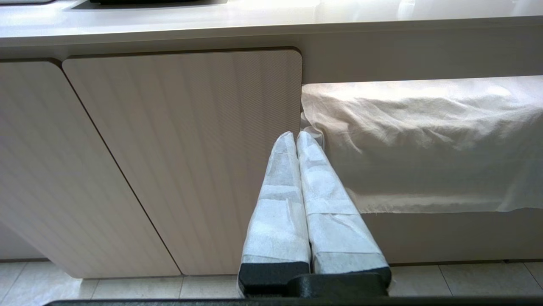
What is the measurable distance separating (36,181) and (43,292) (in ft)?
2.212

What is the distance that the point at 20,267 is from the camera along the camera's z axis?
1.127 meters

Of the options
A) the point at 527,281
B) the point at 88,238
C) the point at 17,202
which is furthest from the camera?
the point at 527,281

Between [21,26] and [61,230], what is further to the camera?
[61,230]

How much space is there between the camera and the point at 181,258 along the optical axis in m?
0.936

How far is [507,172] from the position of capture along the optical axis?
0.760 meters

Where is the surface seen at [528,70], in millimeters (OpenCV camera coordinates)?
(465, -155, 500)

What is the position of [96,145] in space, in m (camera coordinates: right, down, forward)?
(-0.373, -0.022, 0.585)

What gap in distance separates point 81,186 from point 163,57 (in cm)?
43.8

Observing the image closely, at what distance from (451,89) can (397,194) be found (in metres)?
0.349

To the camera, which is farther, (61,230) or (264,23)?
(61,230)

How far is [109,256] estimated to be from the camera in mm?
933

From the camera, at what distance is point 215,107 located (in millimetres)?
526

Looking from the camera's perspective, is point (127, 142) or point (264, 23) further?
point (127, 142)

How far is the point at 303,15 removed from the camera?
46.7 cm

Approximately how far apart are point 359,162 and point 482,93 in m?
0.414

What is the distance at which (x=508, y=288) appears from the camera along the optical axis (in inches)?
39.18

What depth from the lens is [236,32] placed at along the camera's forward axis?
0.437m

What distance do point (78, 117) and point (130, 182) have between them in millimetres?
198

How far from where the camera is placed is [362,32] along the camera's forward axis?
0.444 m

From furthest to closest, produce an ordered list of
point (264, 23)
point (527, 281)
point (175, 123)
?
point (527, 281) > point (175, 123) > point (264, 23)

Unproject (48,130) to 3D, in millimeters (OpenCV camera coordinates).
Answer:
(-454, -52, 558)

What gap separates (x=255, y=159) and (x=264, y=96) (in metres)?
0.163
